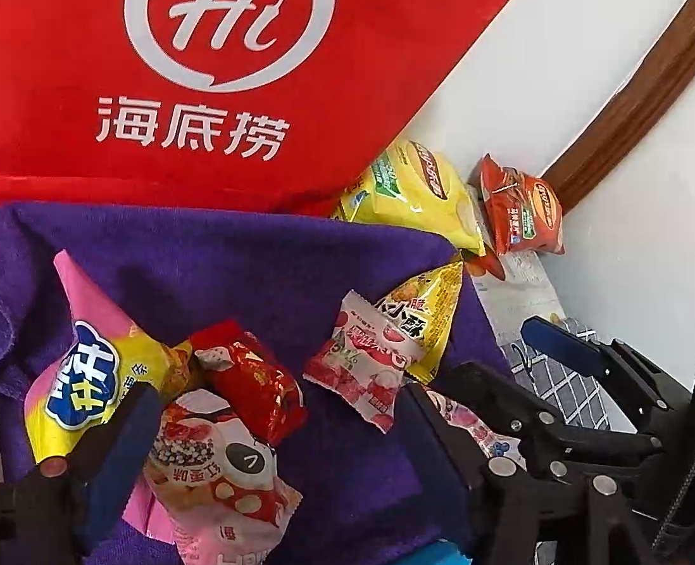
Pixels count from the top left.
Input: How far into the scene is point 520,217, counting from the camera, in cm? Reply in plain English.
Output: Looks like 44.5 cm.
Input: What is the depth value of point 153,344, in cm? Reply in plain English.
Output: Maybe 12.8 cm.
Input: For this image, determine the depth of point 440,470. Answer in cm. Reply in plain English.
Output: Roughly 8.3 cm.
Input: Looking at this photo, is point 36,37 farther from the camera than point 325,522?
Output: Nope.
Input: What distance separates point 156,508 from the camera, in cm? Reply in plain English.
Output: Roughly 13.7 cm from the viewpoint.
